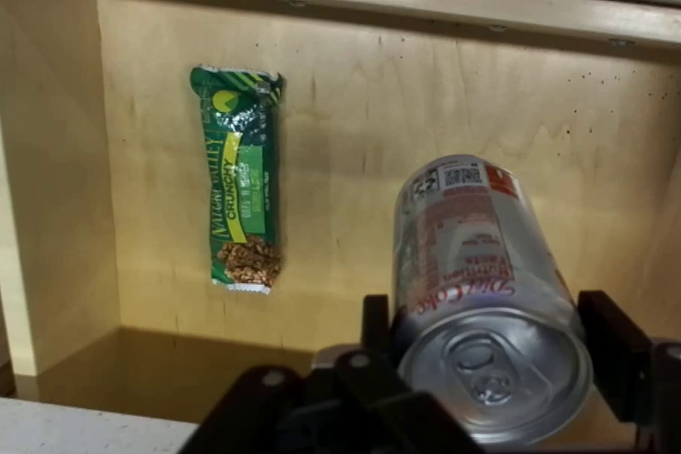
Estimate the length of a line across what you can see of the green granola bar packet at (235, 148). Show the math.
True size ≈ 12.7 cm
Edge pixels: (234, 289), (236, 69)
Size in pixels = √((236 - 234)² + (289 - 69)²) = 220 px
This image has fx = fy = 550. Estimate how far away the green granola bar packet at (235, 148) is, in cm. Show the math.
Depth = focal length · true size / size in pixels = 550 · 12.7 / 220 = 31.8 cm
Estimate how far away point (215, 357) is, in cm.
38.2
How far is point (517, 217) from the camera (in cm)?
17.9
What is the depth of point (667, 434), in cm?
9.2
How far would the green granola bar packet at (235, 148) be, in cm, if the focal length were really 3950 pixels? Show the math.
Depth = focal length · true size / size in pixels = 3950 · 12.7 / 220 = 228.0 cm
